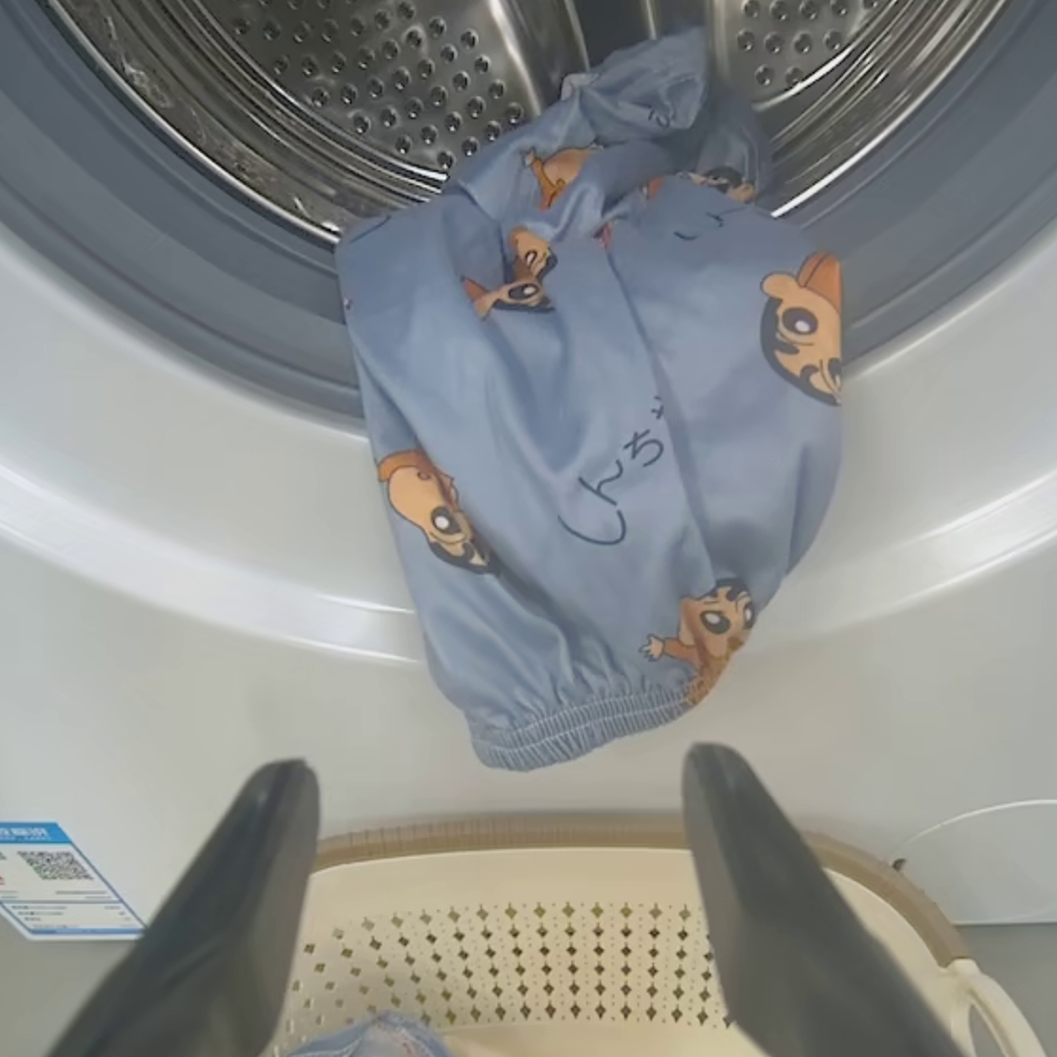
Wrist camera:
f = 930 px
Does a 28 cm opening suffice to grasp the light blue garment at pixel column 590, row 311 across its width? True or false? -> true
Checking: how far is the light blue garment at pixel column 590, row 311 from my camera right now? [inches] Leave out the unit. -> 8.8
